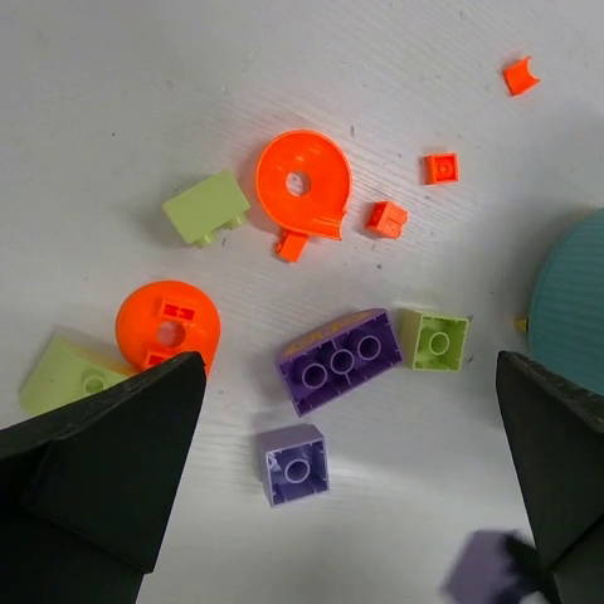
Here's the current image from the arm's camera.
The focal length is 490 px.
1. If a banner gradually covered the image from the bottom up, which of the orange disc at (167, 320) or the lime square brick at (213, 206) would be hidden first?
The orange disc
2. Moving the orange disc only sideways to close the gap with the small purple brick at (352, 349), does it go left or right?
Right
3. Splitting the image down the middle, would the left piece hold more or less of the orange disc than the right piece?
More
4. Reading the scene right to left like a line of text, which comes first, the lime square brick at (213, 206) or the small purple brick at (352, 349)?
The small purple brick
